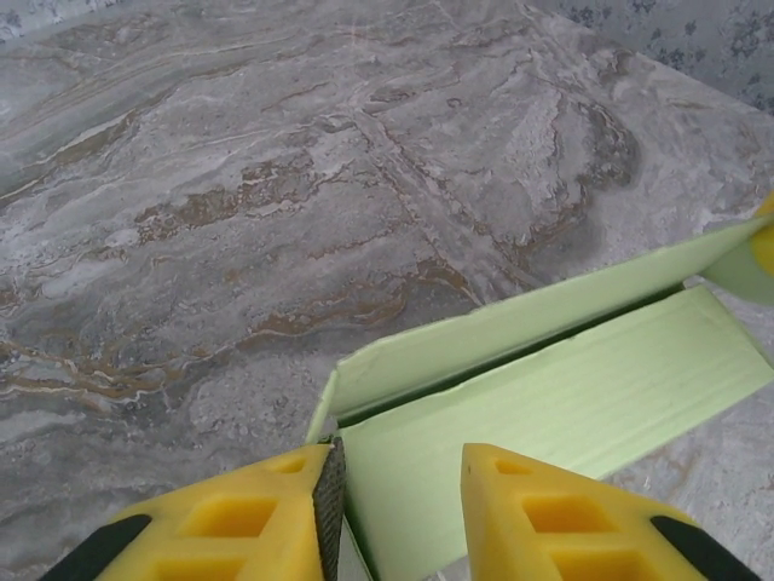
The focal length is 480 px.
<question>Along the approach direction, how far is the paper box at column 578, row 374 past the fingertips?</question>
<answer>About 4.5 centimetres.</answer>
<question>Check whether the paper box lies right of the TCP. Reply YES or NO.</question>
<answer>YES</answer>
